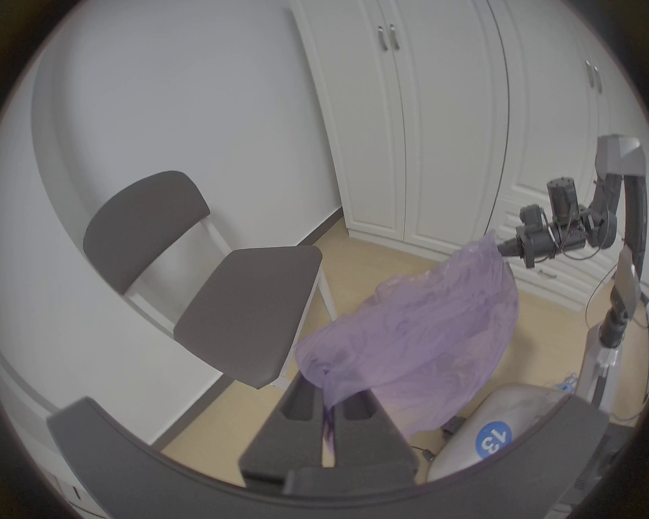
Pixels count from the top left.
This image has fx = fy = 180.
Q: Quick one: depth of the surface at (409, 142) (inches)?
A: approx. 23.8 inches
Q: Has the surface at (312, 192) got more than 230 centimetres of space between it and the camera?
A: no
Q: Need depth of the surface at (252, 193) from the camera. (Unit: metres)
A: approx. 0.813 metres
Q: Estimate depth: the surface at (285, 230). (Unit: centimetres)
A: approx. 105.4 centimetres
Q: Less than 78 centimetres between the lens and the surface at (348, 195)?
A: no
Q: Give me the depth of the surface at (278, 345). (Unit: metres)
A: approx. 0.309 metres
